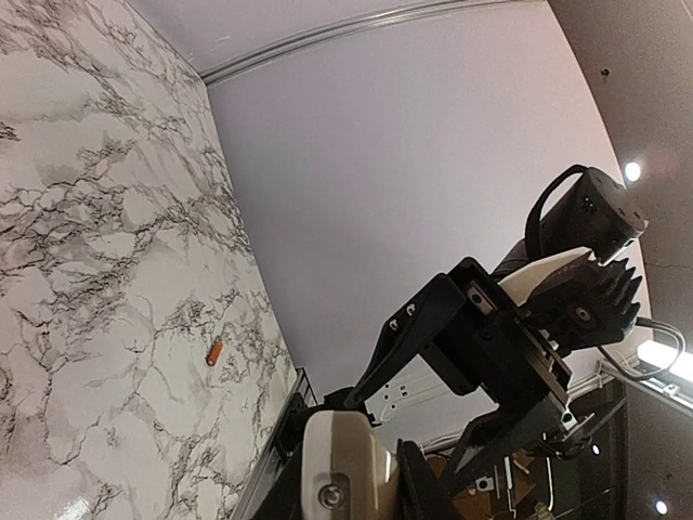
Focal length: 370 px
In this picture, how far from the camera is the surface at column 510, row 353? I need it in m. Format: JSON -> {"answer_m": 0.183}
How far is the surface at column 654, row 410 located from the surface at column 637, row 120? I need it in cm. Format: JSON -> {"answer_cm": 228.5}
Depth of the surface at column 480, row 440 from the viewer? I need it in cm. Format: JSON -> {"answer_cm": 19.5}
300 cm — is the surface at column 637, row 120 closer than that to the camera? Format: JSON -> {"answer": true}
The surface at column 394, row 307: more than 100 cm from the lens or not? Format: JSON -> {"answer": false}
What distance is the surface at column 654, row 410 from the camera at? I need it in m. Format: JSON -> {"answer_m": 2.172}
